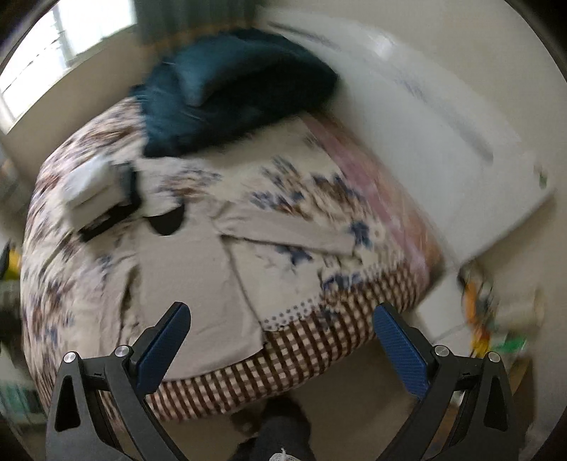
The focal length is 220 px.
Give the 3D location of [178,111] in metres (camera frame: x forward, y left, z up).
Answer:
(0.532, 0.335, 0.400)

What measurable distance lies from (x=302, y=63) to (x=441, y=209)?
2.134 feet

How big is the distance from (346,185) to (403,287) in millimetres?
327

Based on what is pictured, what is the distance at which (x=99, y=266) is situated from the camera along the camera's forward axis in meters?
0.475

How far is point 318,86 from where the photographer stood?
637 mm

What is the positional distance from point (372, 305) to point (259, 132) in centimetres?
64.3

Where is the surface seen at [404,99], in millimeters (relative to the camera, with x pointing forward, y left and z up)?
(470, -346, 411)

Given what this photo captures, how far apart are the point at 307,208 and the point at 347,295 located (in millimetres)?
243

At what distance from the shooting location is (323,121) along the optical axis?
0.736 meters

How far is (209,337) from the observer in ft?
1.367

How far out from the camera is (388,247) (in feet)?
1.724

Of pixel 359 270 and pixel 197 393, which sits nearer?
pixel 197 393

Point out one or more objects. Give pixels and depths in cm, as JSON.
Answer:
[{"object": "white headboard", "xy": [443, 135], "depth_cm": 42.0}]

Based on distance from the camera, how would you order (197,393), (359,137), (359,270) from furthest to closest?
1. (359,137)
2. (359,270)
3. (197,393)

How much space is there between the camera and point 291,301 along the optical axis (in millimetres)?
461

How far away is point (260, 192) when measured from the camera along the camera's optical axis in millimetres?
583

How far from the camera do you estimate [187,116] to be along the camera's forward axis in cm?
52.9

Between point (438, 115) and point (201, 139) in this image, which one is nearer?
point (438, 115)
